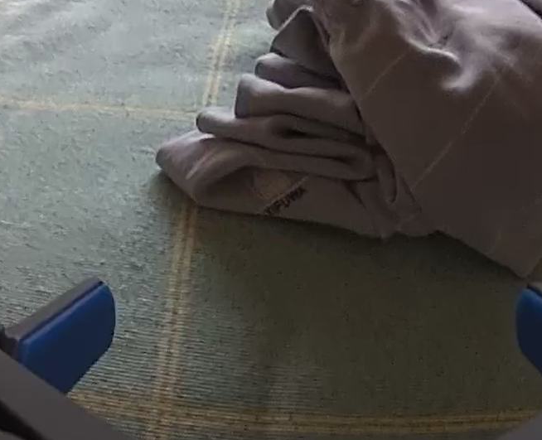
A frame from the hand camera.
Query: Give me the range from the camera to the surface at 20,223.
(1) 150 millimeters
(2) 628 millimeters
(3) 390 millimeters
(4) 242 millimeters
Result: 4
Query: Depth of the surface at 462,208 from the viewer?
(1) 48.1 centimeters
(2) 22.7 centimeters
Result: 2
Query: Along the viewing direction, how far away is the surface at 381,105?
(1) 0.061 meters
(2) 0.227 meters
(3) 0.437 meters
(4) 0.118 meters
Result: 2
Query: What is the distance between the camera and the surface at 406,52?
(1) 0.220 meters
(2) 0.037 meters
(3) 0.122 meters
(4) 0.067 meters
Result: 1
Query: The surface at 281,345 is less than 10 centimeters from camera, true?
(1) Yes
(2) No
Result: 2
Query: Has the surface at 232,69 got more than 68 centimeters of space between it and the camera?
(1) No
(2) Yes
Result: 1
